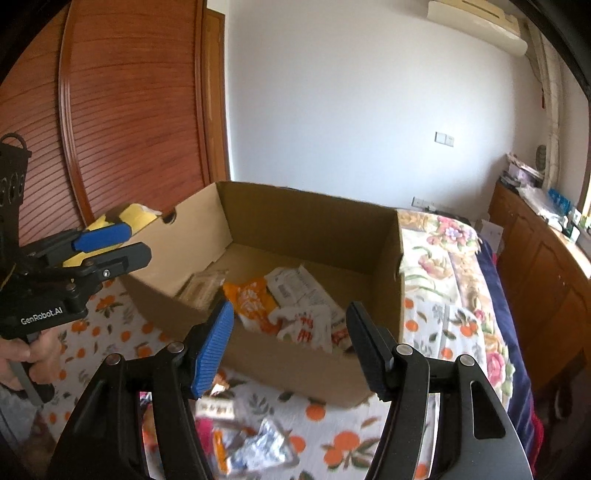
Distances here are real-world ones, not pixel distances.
| distance from pixel (457, 286) to pixel (414, 183) | 49 in. |
| pixel (328, 76) camera depth | 56 in. |
| pixel (402, 299) distance from viewpoint | 6 in. |
| pixel (105, 227) depth from viewpoint | 6 in. |
| pixel (273, 57) z distance from camera | 57 in. |
